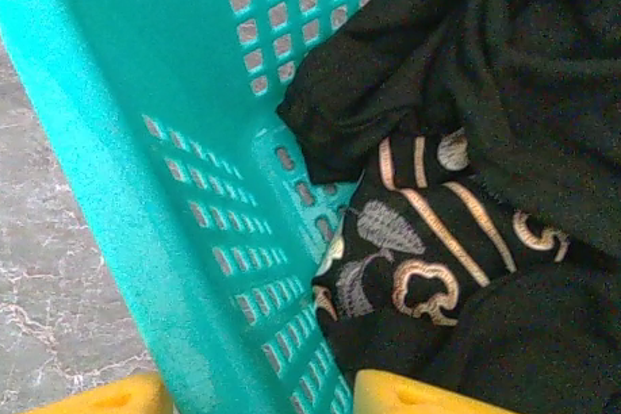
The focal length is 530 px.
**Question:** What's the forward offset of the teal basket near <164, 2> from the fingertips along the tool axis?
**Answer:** About 6.4 centimetres

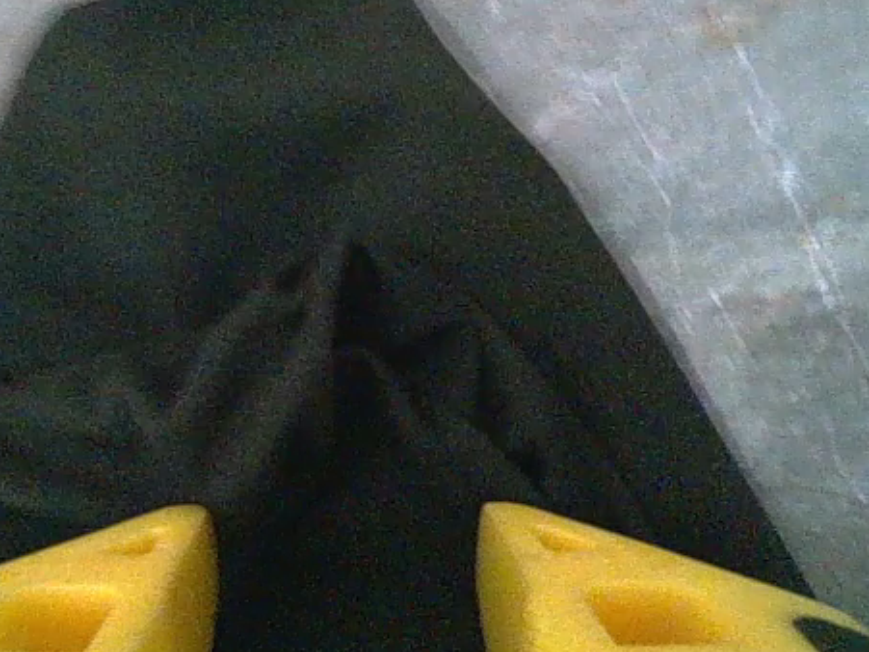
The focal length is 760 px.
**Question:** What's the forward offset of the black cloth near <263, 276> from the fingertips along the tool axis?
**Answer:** About 4.7 centimetres

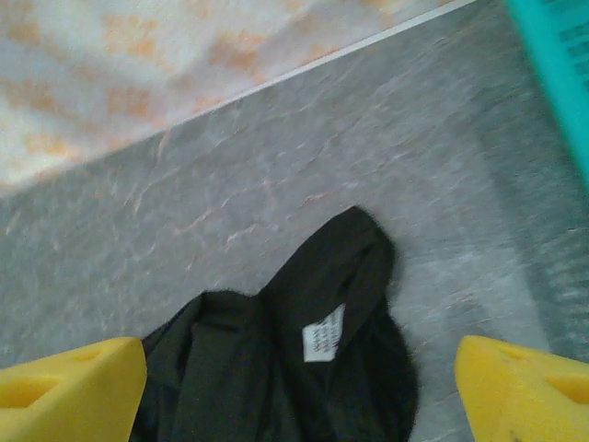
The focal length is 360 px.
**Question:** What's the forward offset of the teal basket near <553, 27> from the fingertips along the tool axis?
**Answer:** About 12.4 centimetres

